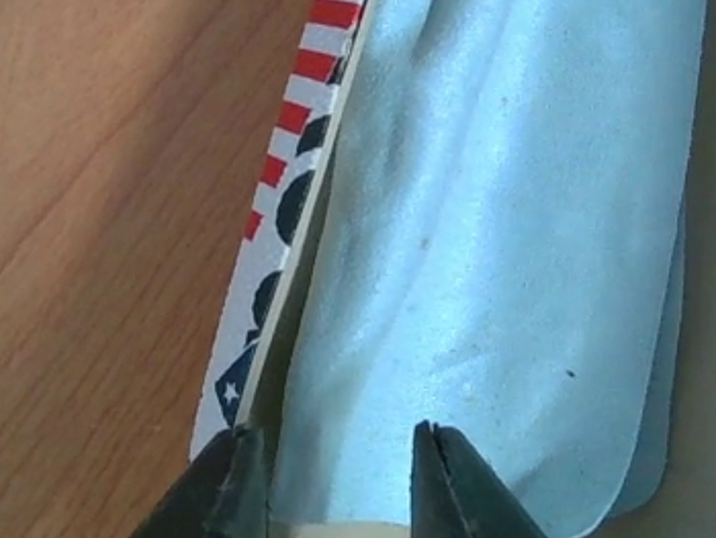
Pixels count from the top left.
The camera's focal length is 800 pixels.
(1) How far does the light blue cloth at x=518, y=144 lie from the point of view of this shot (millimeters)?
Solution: That's 123 millimeters.
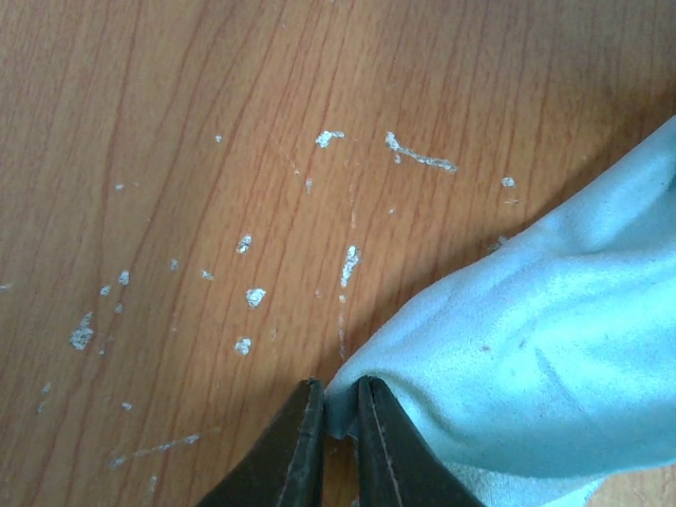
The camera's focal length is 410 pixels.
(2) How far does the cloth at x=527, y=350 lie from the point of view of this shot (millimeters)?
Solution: That's 88 millimeters.
